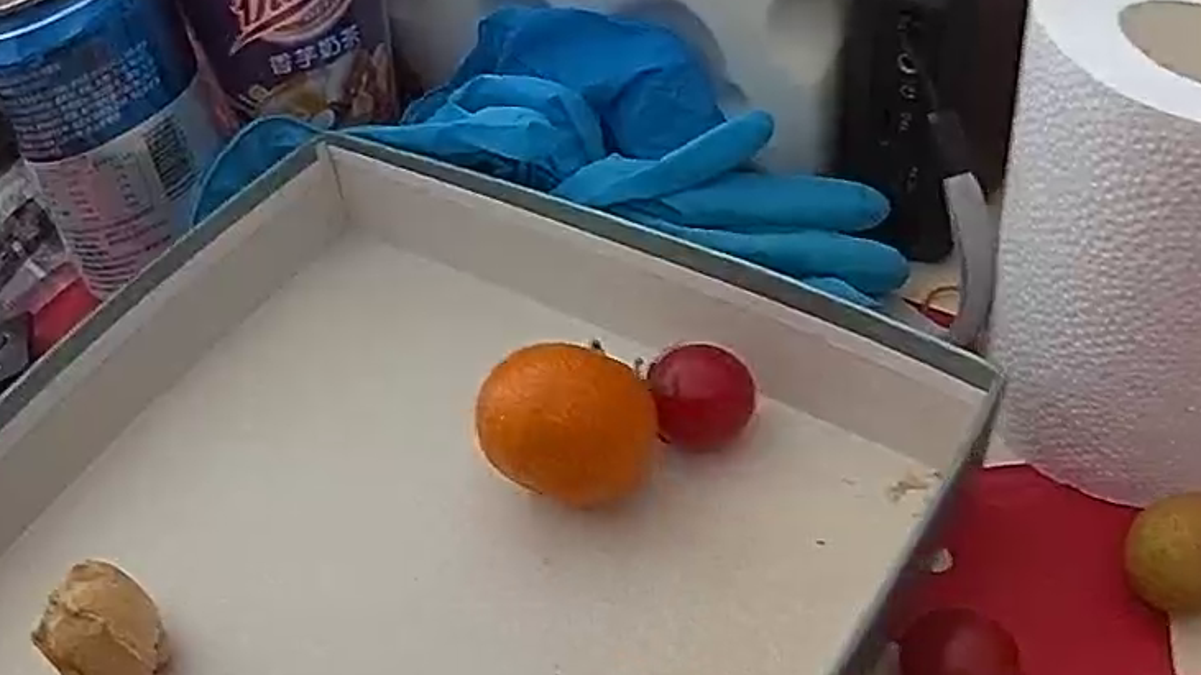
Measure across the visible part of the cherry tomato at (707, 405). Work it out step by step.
Real size ≈ 2.4 cm
Edges: (691, 343), (718, 448)
Apparent size = √((718 − 691)² + (448 − 343)²) = 108 px
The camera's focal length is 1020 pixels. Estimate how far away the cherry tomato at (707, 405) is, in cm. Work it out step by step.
Depth = focal length × real size ÷ apparent size = 1020 × 2.4 ÷ 108 = 22.7 cm
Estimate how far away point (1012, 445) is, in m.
0.23
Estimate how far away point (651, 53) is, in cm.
25.6
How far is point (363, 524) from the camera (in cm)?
22.2
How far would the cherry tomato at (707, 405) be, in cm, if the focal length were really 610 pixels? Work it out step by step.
Depth = focal length × real size ÷ apparent size = 610 × 2.4 ÷ 108 = 13.6 cm
